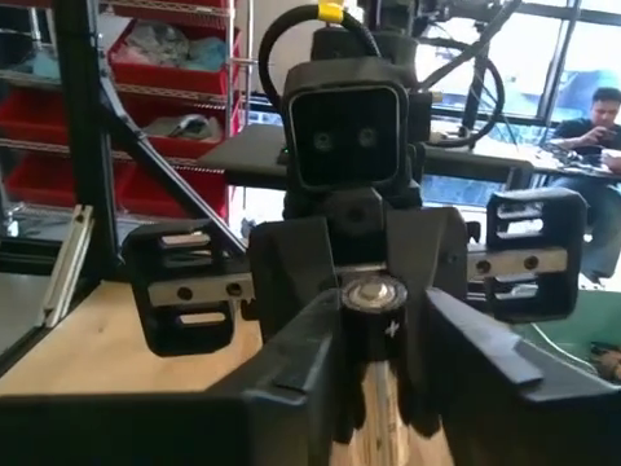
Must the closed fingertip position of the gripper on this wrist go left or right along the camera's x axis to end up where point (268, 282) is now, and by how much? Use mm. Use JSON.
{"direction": "left", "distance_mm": 34}

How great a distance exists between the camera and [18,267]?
0.592m

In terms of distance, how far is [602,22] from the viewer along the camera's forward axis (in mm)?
2898

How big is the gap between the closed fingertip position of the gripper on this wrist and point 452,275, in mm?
50

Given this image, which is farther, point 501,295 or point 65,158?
point 65,158

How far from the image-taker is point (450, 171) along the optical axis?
92.5 centimetres

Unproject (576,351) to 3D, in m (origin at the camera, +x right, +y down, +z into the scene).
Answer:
(0.332, 0.148, 0.495)

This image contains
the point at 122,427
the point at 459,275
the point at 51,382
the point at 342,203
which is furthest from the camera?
the point at 51,382

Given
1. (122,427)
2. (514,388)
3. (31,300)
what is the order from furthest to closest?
(31,300)
(514,388)
(122,427)

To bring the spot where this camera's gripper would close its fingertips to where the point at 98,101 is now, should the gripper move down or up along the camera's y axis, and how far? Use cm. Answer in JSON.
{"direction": "up", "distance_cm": 16.9}

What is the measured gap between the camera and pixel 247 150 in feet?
3.564

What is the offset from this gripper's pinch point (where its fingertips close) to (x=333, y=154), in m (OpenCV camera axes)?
(-0.010, -0.051, 0.068)

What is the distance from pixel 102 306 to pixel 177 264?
0.416m

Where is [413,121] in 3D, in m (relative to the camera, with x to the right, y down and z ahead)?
(0.044, -0.048, 0.177)

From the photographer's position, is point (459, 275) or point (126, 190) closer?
point (459, 275)

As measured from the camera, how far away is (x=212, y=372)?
17.35 inches

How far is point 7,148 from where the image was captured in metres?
2.263

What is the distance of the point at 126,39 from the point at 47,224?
3.448ft

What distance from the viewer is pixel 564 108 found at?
3123 mm

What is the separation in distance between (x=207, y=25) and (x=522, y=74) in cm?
240.0

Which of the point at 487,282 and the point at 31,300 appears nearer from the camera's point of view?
the point at 487,282

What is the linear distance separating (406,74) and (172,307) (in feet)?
0.443

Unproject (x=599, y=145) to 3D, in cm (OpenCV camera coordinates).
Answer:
(170.2, -51.5, 231.8)

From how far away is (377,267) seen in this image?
0.166 m

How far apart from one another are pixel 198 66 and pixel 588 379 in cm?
223.8

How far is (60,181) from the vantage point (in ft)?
7.382

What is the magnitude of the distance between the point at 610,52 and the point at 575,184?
138.0cm
